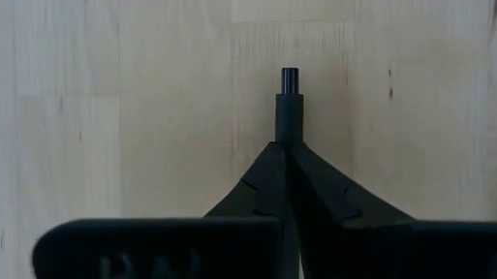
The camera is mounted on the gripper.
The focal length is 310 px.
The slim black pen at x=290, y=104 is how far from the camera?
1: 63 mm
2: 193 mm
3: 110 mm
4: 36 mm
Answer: 3
